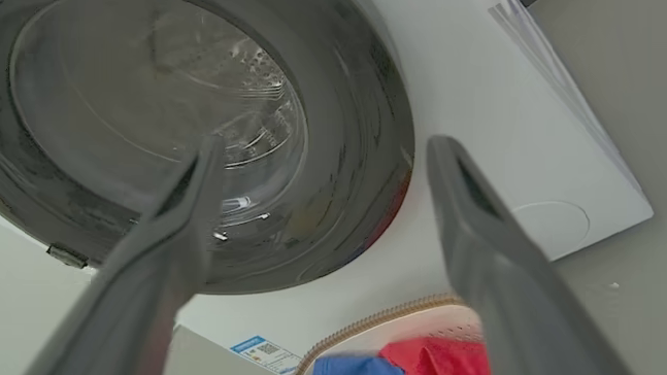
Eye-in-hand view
1. I need to know if the spot at column 394, row 4 is closer than 200 mm to the camera.
no
2. I need to know if the spot at column 307, row 143 is closer than 400 mm to the camera.
no
3. I need to know if the spot at column 276, row 233 is closer than 1100 mm to the camera.
yes
4. I need to know if the spot at column 565, row 141 is closer than 300 mm to the camera.
no
5. I need to know if the spot at column 354, row 171 is closer than 200 mm to the camera.
no
6. I need to know if the spot at column 232, row 41 is closer than 300 mm to the camera.
no
7. What's the depth of the spot at column 288, row 246 in this frame?
Looks like 574 mm.
